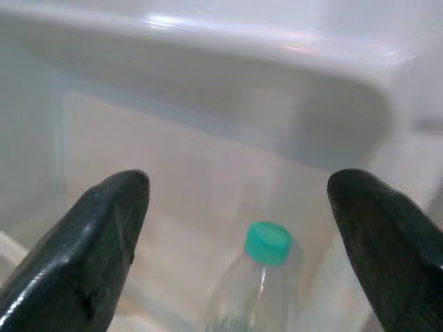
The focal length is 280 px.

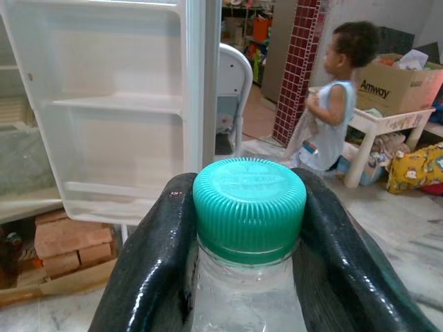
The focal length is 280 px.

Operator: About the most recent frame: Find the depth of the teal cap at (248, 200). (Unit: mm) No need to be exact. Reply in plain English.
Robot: The camera sees the teal cap at (248, 200) at a depth of 67 mm.
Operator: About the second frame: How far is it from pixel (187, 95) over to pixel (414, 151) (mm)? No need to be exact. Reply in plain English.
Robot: The vector from pixel (187, 95) to pixel (414, 151) has a length of 1347 mm.
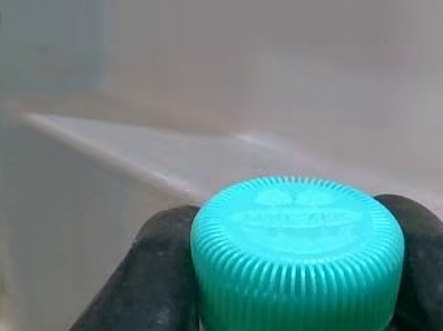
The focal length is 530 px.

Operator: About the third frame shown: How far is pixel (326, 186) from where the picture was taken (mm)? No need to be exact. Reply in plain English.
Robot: Pixel (326, 186) is at a depth of 88 mm.
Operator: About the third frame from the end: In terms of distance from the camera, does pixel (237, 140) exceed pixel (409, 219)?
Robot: Yep
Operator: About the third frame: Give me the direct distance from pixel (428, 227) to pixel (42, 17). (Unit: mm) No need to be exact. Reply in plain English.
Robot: Going straight from pixel (428, 227) to pixel (42, 17) covers 305 mm.
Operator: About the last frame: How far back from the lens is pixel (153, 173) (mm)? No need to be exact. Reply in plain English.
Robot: Pixel (153, 173) has a depth from the camera of 252 mm.
